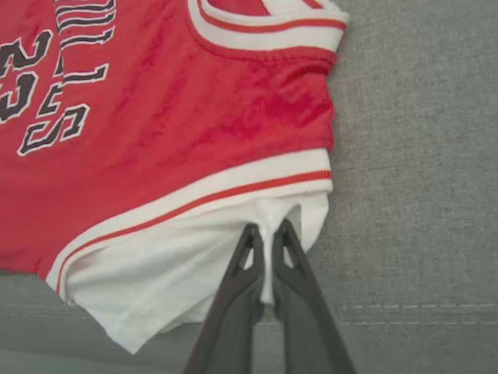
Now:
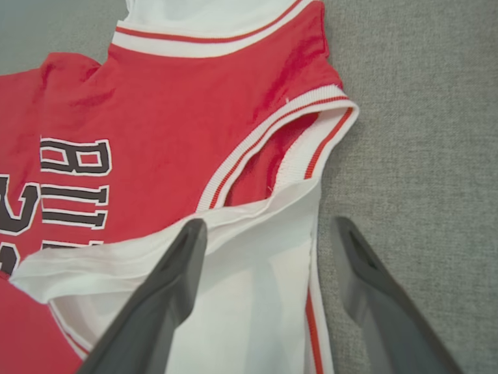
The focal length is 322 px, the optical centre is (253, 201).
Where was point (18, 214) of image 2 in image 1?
[32, 54]
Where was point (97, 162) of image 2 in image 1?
out of view
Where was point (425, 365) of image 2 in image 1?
on the gripper
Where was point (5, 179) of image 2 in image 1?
[17, 42]
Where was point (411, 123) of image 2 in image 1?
out of view
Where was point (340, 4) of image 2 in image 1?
out of view
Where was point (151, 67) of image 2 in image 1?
out of view
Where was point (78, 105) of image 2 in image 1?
out of view
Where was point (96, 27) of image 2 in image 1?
out of view
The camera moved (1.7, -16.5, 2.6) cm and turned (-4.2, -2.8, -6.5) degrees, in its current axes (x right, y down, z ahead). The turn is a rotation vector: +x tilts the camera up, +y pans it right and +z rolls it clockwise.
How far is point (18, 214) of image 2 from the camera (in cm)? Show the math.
Match in image 1: (32, 54)
Lens distortion: too large to triangulate
Estimated depth ~ 22.3 cm
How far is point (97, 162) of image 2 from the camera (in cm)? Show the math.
Match in image 1: out of view, so can't triangulate
Estimated depth ~ 20.3 cm
